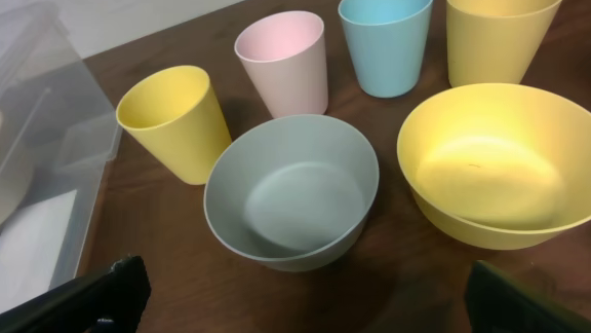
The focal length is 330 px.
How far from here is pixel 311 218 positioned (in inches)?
9.86

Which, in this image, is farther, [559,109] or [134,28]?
[134,28]

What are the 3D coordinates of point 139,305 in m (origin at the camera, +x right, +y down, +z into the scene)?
(-0.043, 0.039, 0.093)

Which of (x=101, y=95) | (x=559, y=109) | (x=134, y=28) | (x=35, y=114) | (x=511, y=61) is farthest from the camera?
(x=134, y=28)

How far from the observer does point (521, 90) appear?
0.730 ft

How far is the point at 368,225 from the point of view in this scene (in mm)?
236

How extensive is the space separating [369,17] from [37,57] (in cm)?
28.8

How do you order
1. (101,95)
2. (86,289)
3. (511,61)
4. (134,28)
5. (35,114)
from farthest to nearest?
(134,28) > (101,95) > (35,114) > (511,61) > (86,289)

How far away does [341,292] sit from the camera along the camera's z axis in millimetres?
211

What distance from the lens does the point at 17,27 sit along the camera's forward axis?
31.4cm

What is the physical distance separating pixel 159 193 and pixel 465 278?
0.255 metres

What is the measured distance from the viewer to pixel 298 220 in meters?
0.252

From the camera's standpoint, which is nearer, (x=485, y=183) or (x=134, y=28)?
(x=485, y=183)

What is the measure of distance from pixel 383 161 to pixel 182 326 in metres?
0.189

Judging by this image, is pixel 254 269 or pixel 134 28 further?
pixel 134 28

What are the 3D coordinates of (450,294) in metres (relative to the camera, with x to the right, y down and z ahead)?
(0.092, 0.076, 0.194)

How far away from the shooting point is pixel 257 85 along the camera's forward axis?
28.7 cm

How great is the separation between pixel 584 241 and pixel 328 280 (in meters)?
0.155

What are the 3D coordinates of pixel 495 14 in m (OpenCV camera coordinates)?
(0.169, -0.128, 0.274)

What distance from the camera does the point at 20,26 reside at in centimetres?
31.3

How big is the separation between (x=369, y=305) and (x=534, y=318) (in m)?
0.145

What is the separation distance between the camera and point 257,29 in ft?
0.963

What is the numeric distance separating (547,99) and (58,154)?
0.379 metres
